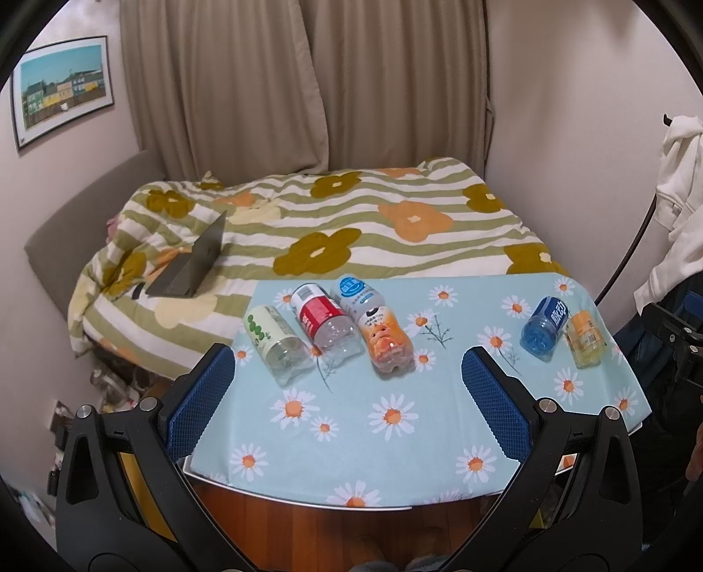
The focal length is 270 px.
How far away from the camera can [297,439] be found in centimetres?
29.5

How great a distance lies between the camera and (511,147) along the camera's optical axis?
1.120 metres

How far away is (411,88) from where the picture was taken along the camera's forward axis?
1.280 meters

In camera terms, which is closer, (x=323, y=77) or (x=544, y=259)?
(x=544, y=259)

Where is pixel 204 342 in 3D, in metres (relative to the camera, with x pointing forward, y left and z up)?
(0.706, 0.435, -0.219)

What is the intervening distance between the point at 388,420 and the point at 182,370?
2.411 ft

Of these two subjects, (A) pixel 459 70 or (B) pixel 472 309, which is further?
(A) pixel 459 70

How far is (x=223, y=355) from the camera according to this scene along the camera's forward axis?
0.319ft

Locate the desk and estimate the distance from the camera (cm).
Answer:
[440,440], 28.0 cm

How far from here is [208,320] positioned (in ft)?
2.371

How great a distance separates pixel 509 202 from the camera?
1.236 m

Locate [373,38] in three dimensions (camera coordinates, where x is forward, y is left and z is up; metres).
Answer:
(1.054, -0.125, 1.226)

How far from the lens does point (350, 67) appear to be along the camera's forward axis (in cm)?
118.2

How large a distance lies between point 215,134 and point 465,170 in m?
1.485

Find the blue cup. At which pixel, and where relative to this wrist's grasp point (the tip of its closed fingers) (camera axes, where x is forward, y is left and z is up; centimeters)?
(545,328), offset (19.2, -29.2, -5.3)

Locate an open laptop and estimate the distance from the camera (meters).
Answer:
(193,264), 0.736 meters

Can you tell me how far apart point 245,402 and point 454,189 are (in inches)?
48.40

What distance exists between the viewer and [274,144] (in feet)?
4.654

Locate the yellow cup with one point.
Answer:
(585,336)

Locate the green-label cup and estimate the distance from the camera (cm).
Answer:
(272,339), 35.2 cm

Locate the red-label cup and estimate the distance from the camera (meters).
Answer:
(321,317), 0.380 meters

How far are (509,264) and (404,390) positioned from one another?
1.645 ft

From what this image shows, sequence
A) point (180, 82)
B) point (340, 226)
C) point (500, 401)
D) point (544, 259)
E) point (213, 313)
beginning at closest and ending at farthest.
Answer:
point (500, 401)
point (544, 259)
point (213, 313)
point (340, 226)
point (180, 82)
